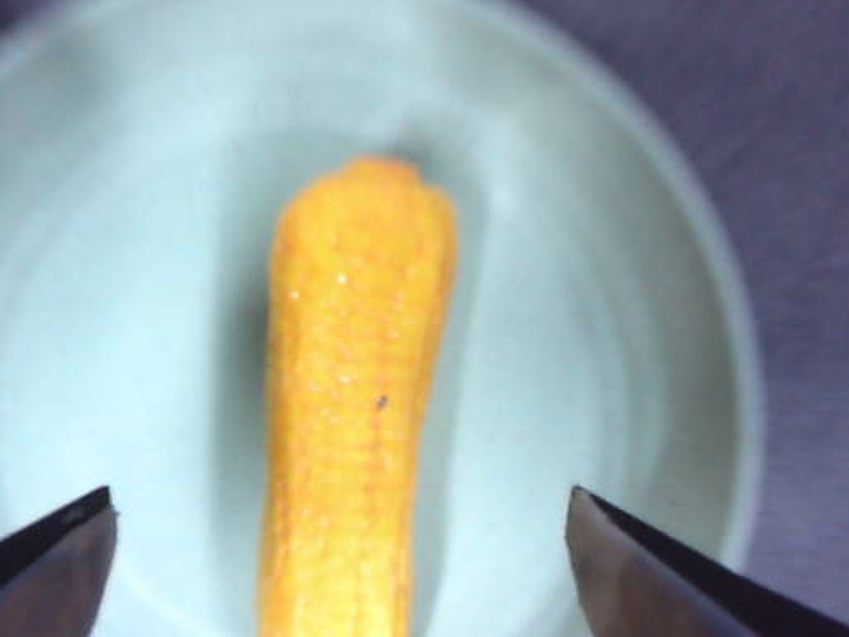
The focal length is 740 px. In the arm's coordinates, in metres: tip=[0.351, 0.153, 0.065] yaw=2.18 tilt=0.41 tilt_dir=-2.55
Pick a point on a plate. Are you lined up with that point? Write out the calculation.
Plate: at (42, 335)
Where the gripper would land: (342, 491)
Error right in the picture: about -0.073 m
Error up in the picture: about 0.033 m
Picture right, in the arm's axes = (cos(yaw), sin(yaw)) = (cos(2.18), sin(2.18)) = (-0.572, 0.820)
Picture up, in the arm's axes = (-sin(yaw), cos(yaw)) = (-0.820, -0.572)
Move = error right * picture right + error up * picture up = -0.073 * (-0.572, 0.820) + 0.033 * (-0.820, -0.572) = (0.015, -0.079) m
Goal = tip + move = (0.351, 0.153) + (0.015, -0.079) = (0.366, 0.074) m
Length of the move = sqrt(0.015^2 + (-0.079)^2) = 0.080 m
Lined up (within 0.02 m)? 0.080 >= 0.02, so no
